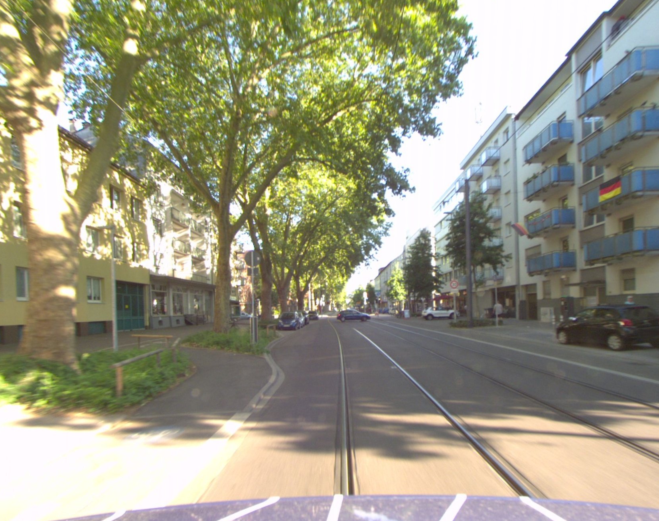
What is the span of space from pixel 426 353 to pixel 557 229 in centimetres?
1634

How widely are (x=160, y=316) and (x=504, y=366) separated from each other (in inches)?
1250

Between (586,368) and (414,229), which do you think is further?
(414,229)

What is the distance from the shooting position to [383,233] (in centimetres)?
5641

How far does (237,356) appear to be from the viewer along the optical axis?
12841mm

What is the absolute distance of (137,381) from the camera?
278 inches

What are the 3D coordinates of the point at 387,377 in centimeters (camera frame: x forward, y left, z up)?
(859, -146, -290)

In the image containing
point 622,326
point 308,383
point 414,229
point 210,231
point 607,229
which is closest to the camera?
point 308,383

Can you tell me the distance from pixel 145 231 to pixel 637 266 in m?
34.5

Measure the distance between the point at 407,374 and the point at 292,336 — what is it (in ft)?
50.5

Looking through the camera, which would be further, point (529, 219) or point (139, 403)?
point (529, 219)

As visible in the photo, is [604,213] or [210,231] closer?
[604,213]

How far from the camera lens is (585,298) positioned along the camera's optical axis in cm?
2244

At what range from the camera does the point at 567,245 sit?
25453 millimetres

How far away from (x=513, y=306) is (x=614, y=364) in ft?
77.7

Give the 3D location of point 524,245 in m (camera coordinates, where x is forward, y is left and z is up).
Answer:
(30.02, -16.18, 1.15)

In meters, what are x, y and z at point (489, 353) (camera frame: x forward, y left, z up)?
(12.53, -5.77, -3.35)

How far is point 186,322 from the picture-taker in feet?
127

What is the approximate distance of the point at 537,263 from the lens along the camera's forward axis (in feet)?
83.3

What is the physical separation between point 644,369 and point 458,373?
5.06 m

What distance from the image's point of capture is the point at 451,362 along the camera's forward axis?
1073 centimetres

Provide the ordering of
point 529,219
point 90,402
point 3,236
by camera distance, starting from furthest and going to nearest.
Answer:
point 529,219 → point 3,236 → point 90,402

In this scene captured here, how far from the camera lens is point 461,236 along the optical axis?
94.4 ft
